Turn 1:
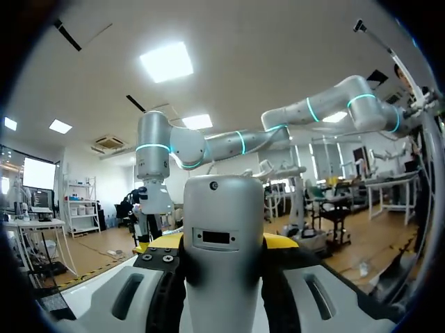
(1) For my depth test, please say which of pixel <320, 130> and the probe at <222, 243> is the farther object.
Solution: pixel <320, 130>
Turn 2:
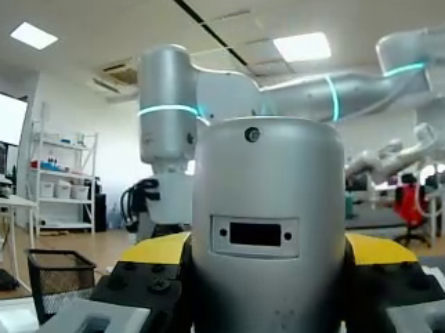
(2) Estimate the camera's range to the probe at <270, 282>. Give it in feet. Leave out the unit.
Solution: 0.3
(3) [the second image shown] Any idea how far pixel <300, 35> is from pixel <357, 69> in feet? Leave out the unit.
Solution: 4.2
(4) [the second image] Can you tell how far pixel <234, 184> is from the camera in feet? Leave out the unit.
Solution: 0.3
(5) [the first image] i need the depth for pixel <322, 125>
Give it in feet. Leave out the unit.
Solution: 12.1
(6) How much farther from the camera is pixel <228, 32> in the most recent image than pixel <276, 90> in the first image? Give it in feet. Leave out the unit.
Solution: 2.4
